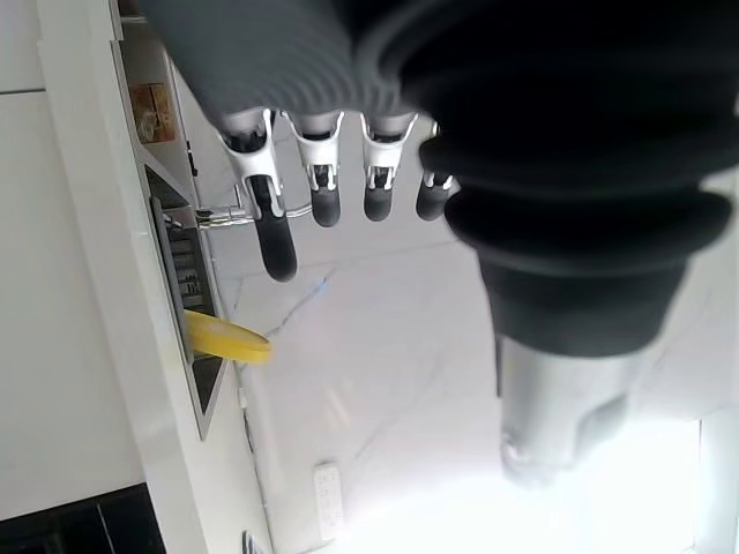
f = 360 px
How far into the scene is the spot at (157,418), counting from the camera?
362mm
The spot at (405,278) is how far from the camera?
1029mm
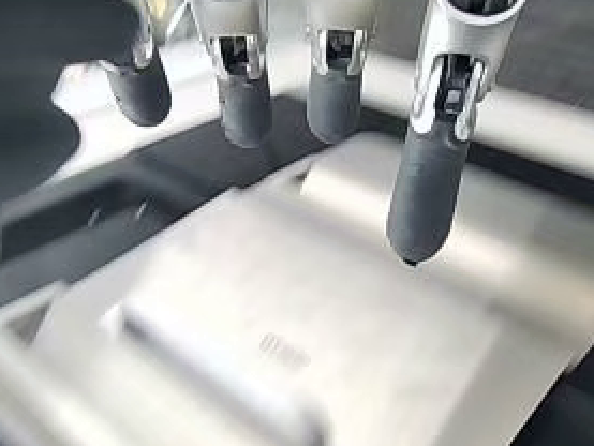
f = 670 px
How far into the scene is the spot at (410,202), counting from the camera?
137mm
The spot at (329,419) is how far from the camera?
329mm
